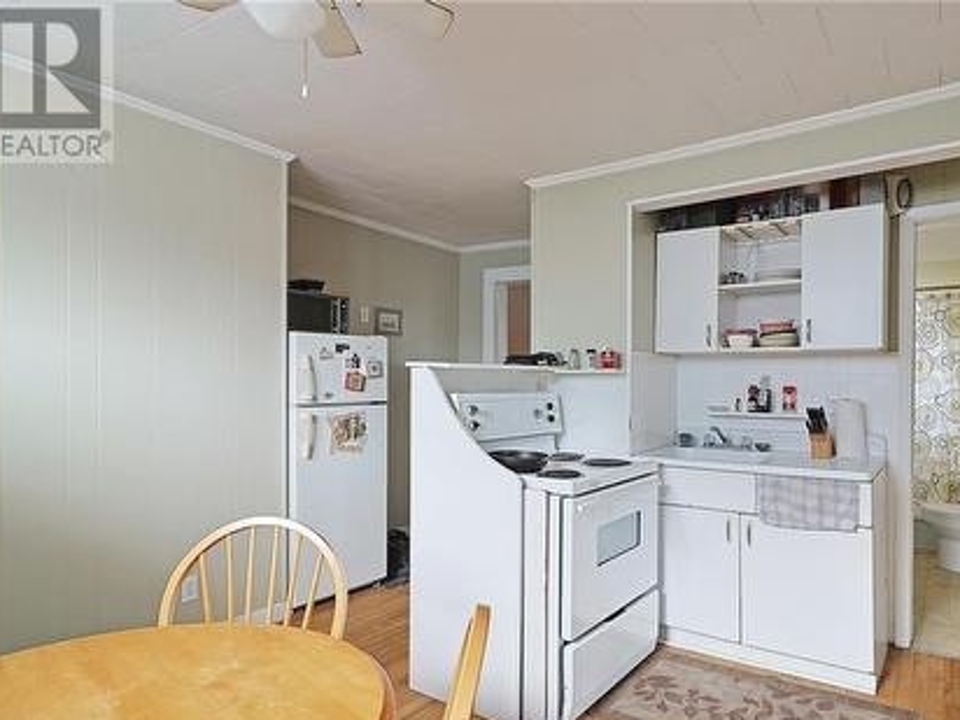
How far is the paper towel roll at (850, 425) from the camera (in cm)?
299.2
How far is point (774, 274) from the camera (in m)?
3.221
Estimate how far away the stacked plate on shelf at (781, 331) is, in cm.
303.3
